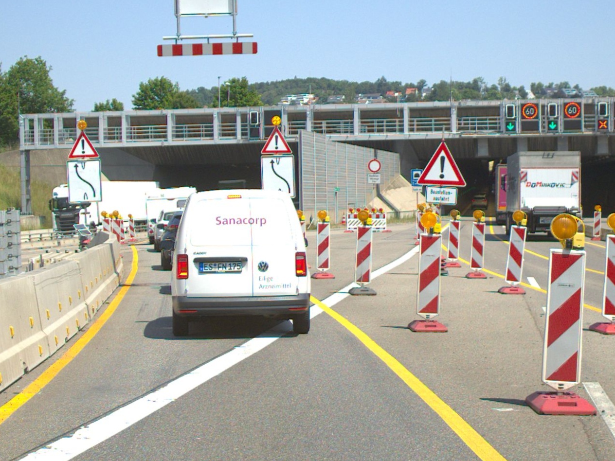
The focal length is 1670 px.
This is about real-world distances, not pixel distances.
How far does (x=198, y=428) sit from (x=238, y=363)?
501 cm

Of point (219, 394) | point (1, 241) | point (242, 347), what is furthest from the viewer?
point (1, 241)

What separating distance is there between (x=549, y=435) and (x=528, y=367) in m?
5.16

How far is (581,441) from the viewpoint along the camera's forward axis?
37.5ft

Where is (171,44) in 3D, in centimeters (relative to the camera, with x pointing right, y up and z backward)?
(-270, 364, -3292)

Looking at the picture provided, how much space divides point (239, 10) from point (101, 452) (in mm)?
23286

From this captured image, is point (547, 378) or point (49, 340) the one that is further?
point (49, 340)

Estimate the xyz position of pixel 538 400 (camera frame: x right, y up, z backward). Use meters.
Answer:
(1.86, -1.36, -13.46)

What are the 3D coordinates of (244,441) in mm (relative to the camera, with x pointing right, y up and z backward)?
(-433, -1432, -11367)

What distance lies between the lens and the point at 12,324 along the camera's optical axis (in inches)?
591

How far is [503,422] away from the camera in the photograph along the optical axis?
1244cm

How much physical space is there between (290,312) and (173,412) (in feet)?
23.3

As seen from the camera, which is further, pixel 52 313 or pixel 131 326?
pixel 131 326

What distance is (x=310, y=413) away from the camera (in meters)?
13.0

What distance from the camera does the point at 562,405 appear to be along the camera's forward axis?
42.1ft

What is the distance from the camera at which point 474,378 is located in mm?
15696

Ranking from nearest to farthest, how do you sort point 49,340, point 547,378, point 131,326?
point 547,378 < point 49,340 < point 131,326

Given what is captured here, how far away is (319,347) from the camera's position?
19100 millimetres

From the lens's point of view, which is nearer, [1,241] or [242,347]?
[242,347]

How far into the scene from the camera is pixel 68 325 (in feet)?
62.6

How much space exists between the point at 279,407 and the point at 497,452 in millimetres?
2790

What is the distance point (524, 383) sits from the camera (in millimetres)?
15206

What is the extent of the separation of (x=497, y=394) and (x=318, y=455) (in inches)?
160
